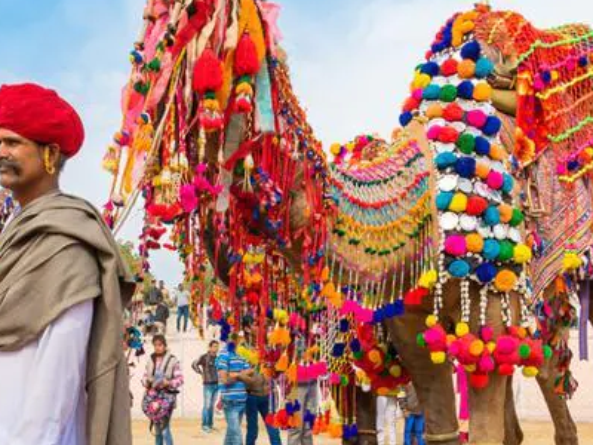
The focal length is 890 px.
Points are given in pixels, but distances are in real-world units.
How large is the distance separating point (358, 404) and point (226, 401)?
435 cm

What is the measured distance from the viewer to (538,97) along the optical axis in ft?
16.9

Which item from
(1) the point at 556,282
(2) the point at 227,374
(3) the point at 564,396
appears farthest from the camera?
(2) the point at 227,374

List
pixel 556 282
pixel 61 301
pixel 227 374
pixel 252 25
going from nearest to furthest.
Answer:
1. pixel 61 301
2. pixel 252 25
3. pixel 556 282
4. pixel 227 374

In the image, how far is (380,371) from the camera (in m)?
5.42

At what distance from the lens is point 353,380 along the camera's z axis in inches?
227

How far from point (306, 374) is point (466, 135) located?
4.60ft

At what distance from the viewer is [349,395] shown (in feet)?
19.3

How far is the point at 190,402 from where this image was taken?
21534 mm

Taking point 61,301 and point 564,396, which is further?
point 564,396

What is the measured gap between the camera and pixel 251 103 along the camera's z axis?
160 inches

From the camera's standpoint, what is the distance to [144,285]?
14.0ft

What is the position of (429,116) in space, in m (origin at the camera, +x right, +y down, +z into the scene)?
(0.63, -0.52, 4.55)

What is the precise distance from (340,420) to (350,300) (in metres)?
1.67

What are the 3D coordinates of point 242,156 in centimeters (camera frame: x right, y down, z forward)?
(-25, -31, 416)

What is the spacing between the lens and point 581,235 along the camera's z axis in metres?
4.95

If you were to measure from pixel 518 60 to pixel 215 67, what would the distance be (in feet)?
6.76

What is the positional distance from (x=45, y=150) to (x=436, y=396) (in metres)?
2.99

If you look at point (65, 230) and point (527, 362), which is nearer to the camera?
point (65, 230)

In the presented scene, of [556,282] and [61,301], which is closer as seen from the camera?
[61,301]

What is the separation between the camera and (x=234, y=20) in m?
4.01

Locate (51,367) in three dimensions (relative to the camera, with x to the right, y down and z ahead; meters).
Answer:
(-0.71, 0.42, 2.49)

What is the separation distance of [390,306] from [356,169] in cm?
77
